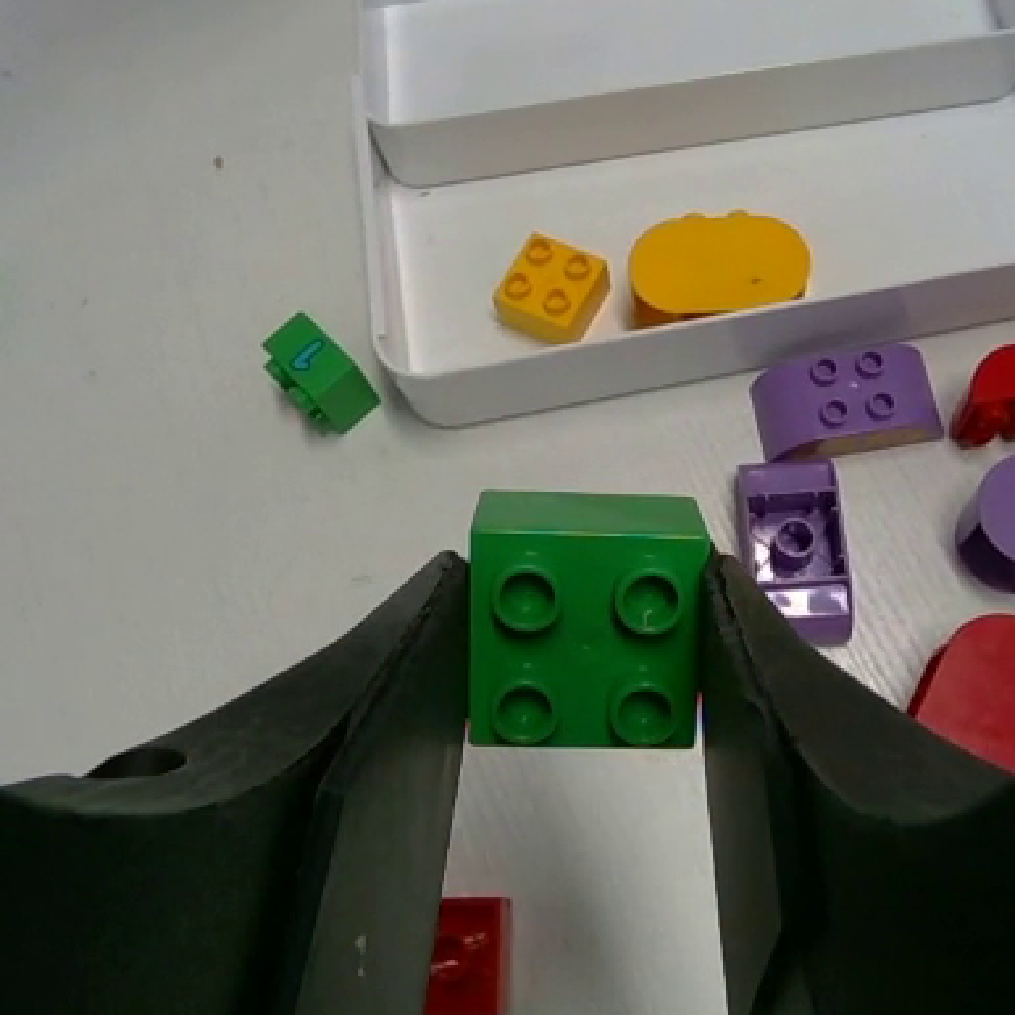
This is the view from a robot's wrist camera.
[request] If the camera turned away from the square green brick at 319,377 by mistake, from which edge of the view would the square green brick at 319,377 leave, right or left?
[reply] Left
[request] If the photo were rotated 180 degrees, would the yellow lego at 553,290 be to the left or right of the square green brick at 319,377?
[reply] Left
